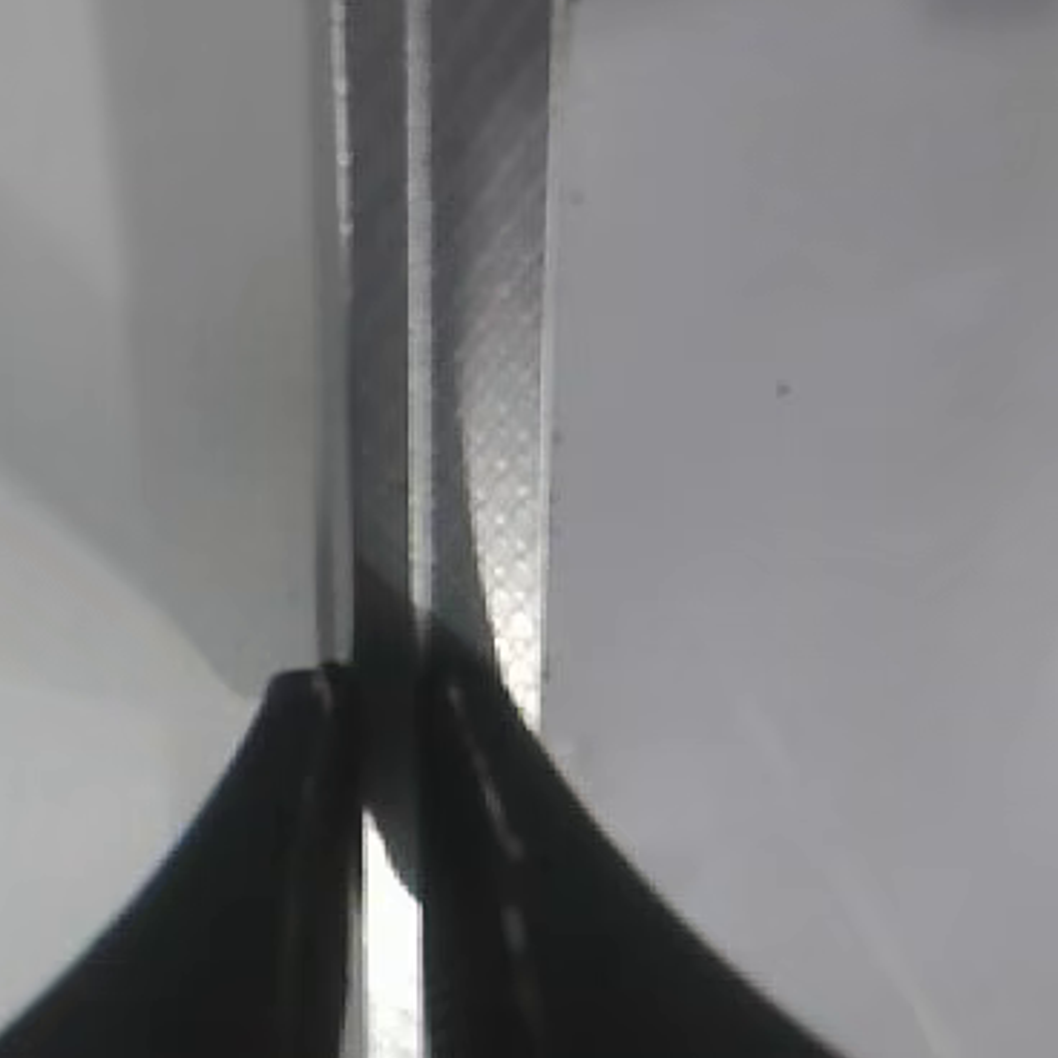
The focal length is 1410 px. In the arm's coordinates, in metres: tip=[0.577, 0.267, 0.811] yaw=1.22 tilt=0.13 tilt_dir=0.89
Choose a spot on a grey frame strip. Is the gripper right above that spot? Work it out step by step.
Grey frame strip: at (449, 199)
Spot straight below the gripper: (364, 679)
Offset right in the picture ≈ 0.006 m
Offset up in the picture ≈ 0.049 m
Picture right, in the arm's axes = (cos(yaw), sin(yaw)) = (cos(1.22), sin(1.22)) = (0.344, 0.939)
Picture up, in the arm's axes = (-sin(yaw), cos(yaw)) = (-0.939, 0.344)
Move = offset right × picture right + offset up × picture up = 0.006 × (0.344, 0.939) + 0.049 × (-0.939, 0.344) = (-0.044, 0.022) m
Goal = tip + move = (0.577, 0.267) + (-0.044, 0.022) = (0.533, 0.289) m
Distance to move = √((-0.044)² + 0.022²) = 0.049 m
Lined up (within 0.02 m)? 0.049 ≥ 0.02, so no
